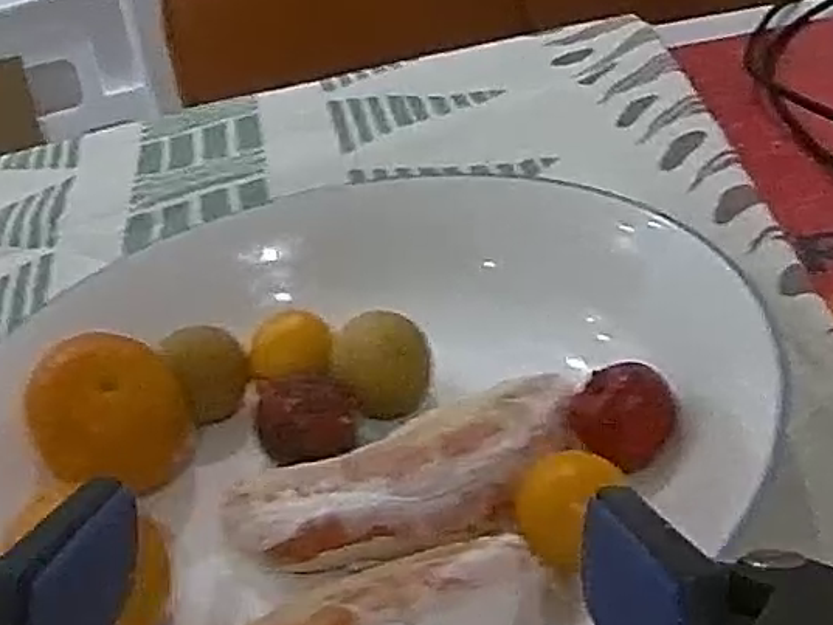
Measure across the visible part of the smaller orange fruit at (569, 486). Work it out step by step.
True size ≈ 2.3 cm
Edge pixels: (533, 551), (589, 451)
Apparent size = √((589 − 533)² + (551 − 451)²) = 115 px
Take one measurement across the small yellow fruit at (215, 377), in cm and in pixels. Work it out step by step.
True size ≈ 2.6 cm
Edge pixels: (188, 326), (234, 412)
Apparent size = √((234 − 188)² + (412 − 326)²) = 98 px
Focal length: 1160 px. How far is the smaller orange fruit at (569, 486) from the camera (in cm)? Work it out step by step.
Depth = focal length × true size / apparent size = 1160 × 2.3 / 115 = 23.2 cm
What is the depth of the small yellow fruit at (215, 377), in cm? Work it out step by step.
Depth = focal length × true size / apparent size = 1160 × 2.6 / 98 = 30.8 cm
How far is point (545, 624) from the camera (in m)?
0.215
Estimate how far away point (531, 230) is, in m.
0.310
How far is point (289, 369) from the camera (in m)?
0.298
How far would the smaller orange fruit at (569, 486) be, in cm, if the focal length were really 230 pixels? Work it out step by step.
Depth = focal length × true size / apparent size = 230 × 2.3 / 115 = 4.6 cm
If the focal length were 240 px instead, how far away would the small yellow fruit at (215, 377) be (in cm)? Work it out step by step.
Depth = focal length × true size / apparent size = 240 × 2.6 / 98 = 6.4 cm
